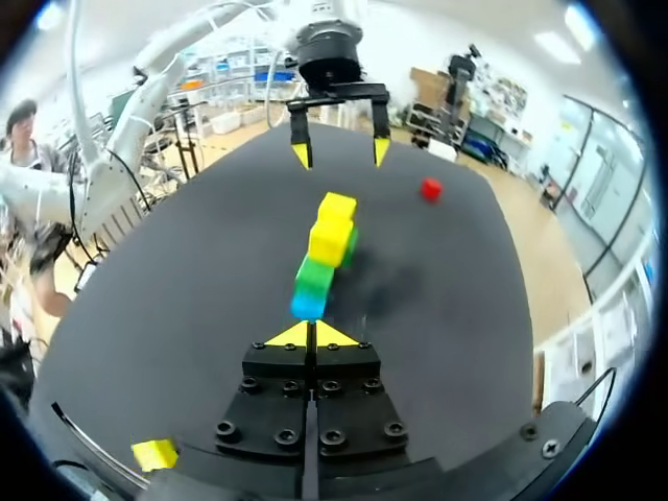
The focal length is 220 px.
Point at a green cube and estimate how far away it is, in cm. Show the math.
Pixel: (314, 279)
Edge pixels: (297, 273), (330, 284)
Apparent size = √((330 − 297)² + (284 − 273)²) = 35 px
Physical size ≈ 3.0 cm
Distance from the camera = focal length × physical size ÷ apparent size = 220 × 3.0 ÷ 35 = 18.9 cm
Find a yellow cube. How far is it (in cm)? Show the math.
Pixel: (330, 234)
Edge pixels: (321, 263), (335, 218)
Apparent size = √((335 − 321)² + (263 − 218)²) = 47 px
Physical size ≈ 4.1 cm
Distance from the camera = focal length × physical size ÷ apparent size = 220 × 4.1 ÷ 47 = 19.2 cm
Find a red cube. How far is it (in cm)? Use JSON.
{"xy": [432, 188], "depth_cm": 37.4}
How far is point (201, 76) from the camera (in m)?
2.67
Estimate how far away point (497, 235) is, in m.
0.33
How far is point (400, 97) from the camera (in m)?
2.79
